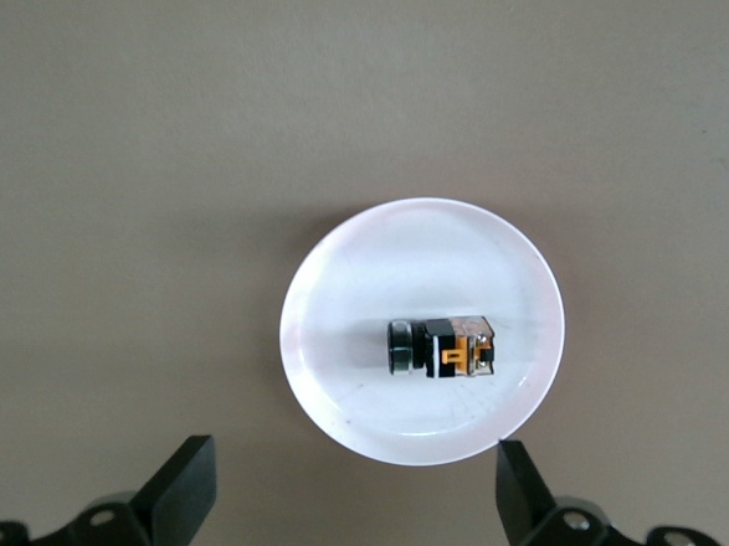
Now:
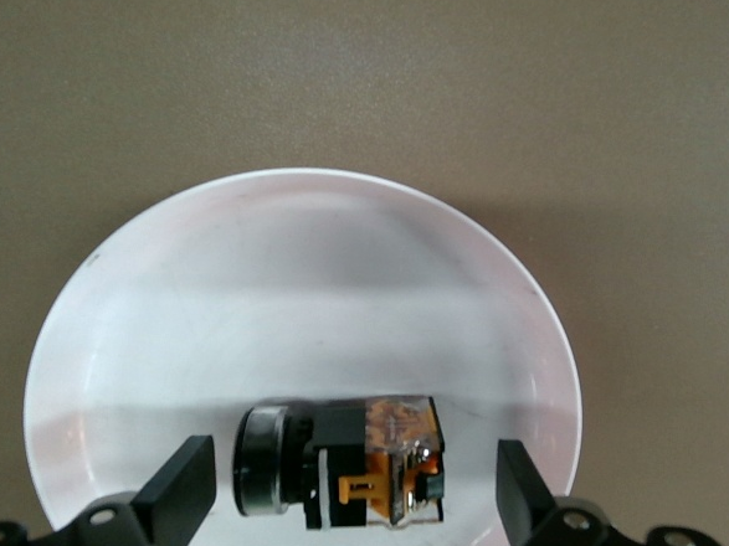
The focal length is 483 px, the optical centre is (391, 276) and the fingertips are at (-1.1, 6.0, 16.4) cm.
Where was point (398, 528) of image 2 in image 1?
[471, 376]
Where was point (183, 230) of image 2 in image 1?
[354, 232]
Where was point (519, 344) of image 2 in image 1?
[531, 287]
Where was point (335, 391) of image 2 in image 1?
[431, 314]
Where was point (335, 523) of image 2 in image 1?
[440, 374]
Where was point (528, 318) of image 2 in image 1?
[535, 273]
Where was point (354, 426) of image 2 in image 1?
[447, 327]
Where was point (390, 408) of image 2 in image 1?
[462, 321]
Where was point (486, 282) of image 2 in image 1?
[512, 253]
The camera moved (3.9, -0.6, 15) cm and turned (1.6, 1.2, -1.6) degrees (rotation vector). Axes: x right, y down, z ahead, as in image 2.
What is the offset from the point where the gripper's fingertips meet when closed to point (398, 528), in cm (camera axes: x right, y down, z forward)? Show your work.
Match in image 1: (471, 376)
Lens distortion: small
Corrected for the turn = (471, 376) rotated by (-1.6, -1.2, 1.6) degrees = (458, 392)
Parallax in y = 392 − 528 = -136 px
Pixels from centre = 392 − 276 = 116 px
Depth = (focal length × move down − pixels from centre × move ahead) / parallax = (483 × (-0.6) − 116 × 15) / (-136) = (-289.8 − 1740) / (-136) = -2029.8 / (-136) = 14.9 cm
Right of the camera = (x − centre x) × depth / focal length = (398 − 391) × 14.9 / 483 = 0.2 cm
Down from the camera = (y − centre y) × depth / focal length = (528 − 276) × 14.9 / 483 = 7.8 cm
From the fingertips = (right, down, depth) − fingertips = (0.2, 7.8, 14.9) − (-1.1, 6.0, 16.4) = (1.3, 1.8, -1.5) cm
Is that point where the fingertips would close? maybe
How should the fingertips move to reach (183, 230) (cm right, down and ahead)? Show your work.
Match in image 1: (354, 232)
Lens distortion: small
Corrected for the turn = (354, 232) rotated by (-1.6, -1.2, 1.6) degrees = (345, 244)
Parallax in x = 345 − 183 = 162 px
Pixels from centre = 345 − 391 = -46 px
Depth = (focal length × move right − pixels from centre × move ahead) / parallax = (483 × 3.9 − (-46) × 15) / 162 = (1883.7 − (-690)) / 162 = 2573.7 / 162 = 15.9 cm
Right of the camera = (x − centre x) × depth / focal length = (183 − 391) × 15.9 / 483 = -6.8 cm
Down from the camera = (y − centre y) × depth / focal length = (230 − 276) × 15.9 / 483 = -1.5 cm
From the fingertips = (right, down, depth) − fingertips = (-6.8, -1.5, 15.9) − (-1.1, 6.0, 16.4) = (-5.7, -7.5, -0.5) cm
Is that point where the fingertips would close? no
